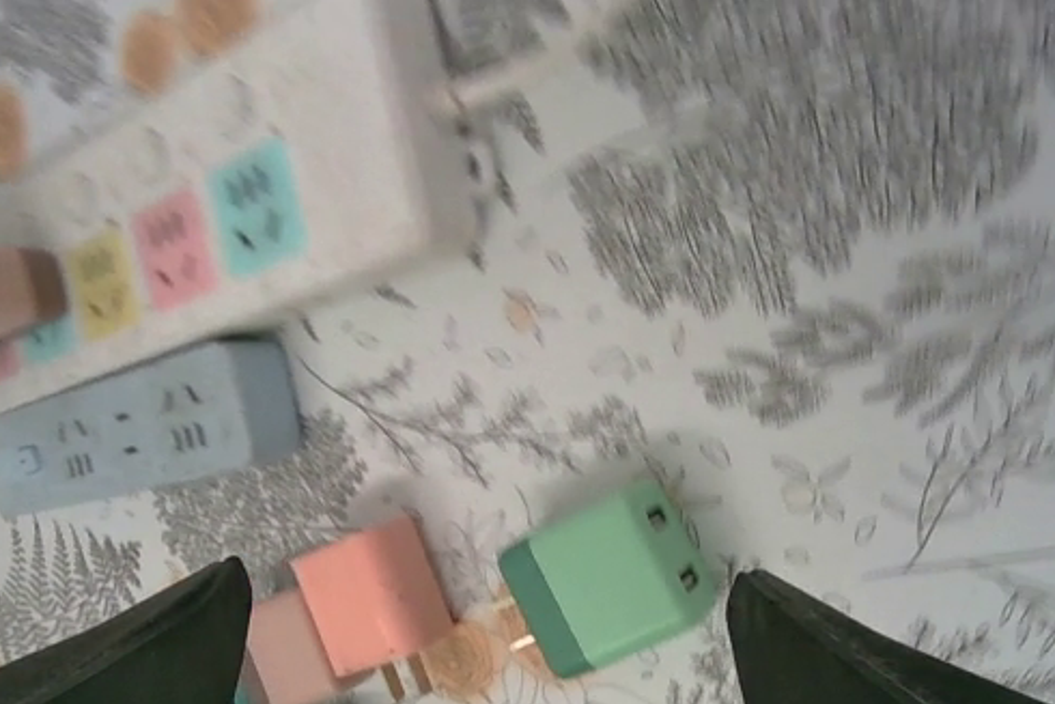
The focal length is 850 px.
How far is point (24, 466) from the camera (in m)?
0.35
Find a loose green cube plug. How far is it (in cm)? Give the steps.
Pixel: (601, 580)
Edge pixels: (525, 621), (694, 539)
Apparent span = √((694 − 525)² + (621 − 539)²) = 188 px
True span ≈ 5.1 cm
Depth = focal length × true span ÷ apparent span = 850 × 5.1 ÷ 188 = 23.1 cm
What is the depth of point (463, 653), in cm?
28.4
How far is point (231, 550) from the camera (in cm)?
33.8
